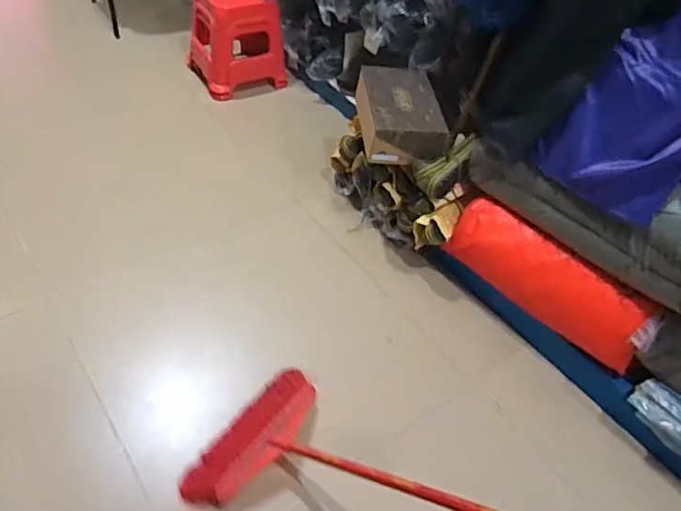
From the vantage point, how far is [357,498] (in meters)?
1.205

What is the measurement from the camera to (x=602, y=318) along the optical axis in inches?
52.71

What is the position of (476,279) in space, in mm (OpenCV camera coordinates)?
(379, 67, 1586)

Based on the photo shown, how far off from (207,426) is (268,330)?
310 millimetres

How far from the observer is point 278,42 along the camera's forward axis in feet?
7.365

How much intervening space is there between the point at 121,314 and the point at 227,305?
11.11 inches

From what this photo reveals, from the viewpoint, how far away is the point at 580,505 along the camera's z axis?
1.315 meters

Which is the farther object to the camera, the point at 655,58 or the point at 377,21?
the point at 377,21

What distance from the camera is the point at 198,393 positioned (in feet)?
4.414

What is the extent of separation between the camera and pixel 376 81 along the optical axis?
5.304 ft

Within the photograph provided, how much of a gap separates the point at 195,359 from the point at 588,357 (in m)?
0.975

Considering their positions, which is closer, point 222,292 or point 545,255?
point 545,255

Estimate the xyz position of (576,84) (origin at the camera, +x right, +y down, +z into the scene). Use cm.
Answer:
(52.5, -38.2, 128.3)

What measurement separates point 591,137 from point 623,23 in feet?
0.772

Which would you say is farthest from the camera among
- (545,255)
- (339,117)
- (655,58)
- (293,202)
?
(339,117)

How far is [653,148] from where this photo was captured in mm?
1191

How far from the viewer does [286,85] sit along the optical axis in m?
2.335

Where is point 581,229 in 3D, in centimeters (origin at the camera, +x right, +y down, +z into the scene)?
(55.2, -5.9, 131.9)

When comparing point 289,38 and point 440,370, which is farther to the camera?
point 289,38

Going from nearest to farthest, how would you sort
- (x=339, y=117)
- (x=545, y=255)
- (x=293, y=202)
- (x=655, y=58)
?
(x=655, y=58) < (x=545, y=255) < (x=293, y=202) < (x=339, y=117)

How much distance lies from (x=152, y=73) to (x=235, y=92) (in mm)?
378

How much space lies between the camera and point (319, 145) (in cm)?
204.7

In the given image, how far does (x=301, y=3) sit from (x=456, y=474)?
1764 mm
